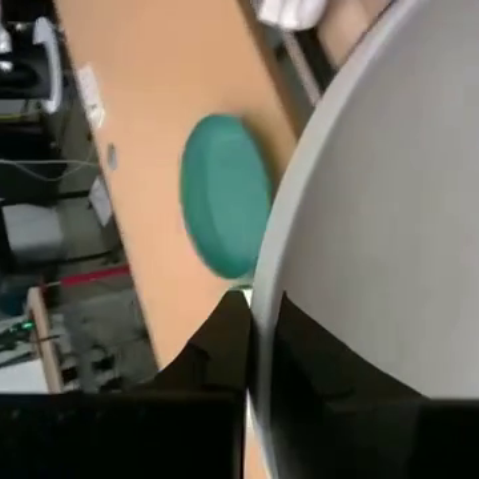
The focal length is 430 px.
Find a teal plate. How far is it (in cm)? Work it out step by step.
Pixel: (228, 213)
Edge pixels: (226, 115), (226, 278)
Size in pixels = 278 - 115 = 163 px
Real size ≈ 24.7 cm
Depth = focal length · real size / size in pixels = 430 · 24.7 / 163 = 65.2 cm
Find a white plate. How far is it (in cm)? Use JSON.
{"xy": [474, 226], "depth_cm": 13.5}
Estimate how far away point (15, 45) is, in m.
2.10
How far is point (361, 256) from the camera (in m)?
0.12
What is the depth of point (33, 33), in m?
2.06
